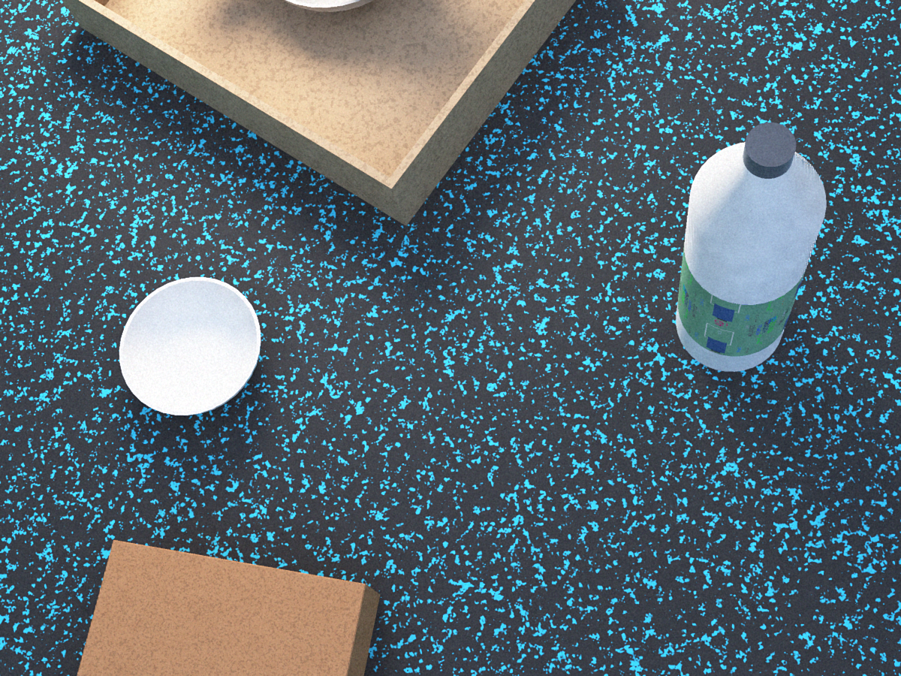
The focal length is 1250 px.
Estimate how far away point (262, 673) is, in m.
0.937
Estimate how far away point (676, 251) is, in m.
1.070
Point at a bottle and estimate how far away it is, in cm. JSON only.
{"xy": [747, 248], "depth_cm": 80.6}
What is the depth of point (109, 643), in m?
0.960
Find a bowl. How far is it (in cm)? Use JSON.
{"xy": [190, 346], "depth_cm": 109.5}
